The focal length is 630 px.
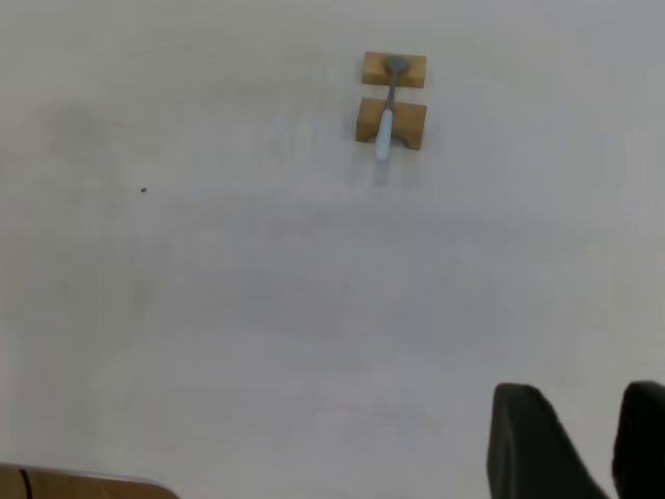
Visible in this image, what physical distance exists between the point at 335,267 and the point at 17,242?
26.7 cm

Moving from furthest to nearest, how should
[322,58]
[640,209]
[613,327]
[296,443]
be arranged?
[322,58] → [640,209] → [613,327] → [296,443]

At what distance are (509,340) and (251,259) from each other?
0.216m

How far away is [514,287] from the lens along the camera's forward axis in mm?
514

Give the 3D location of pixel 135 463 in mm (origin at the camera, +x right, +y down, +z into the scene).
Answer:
(-135, 146, 447)

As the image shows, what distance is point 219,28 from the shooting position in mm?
658

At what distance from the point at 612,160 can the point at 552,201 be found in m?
0.076

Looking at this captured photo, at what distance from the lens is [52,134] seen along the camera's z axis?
1.934ft

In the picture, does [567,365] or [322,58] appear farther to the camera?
[322,58]

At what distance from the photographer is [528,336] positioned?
19.41 inches

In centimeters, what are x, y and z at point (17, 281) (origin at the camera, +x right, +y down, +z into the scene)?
(-25.1, 2.1, 51.5)

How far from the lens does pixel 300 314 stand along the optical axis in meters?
0.501

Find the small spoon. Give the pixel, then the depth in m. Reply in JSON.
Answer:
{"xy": [388, 113], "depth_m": 0.561}

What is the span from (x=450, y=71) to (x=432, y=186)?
0.466 feet

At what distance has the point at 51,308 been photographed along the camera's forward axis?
504 mm

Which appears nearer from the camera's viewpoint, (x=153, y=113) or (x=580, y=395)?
(x=580, y=395)

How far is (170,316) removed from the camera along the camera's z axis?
0.501 m

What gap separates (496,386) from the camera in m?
0.474
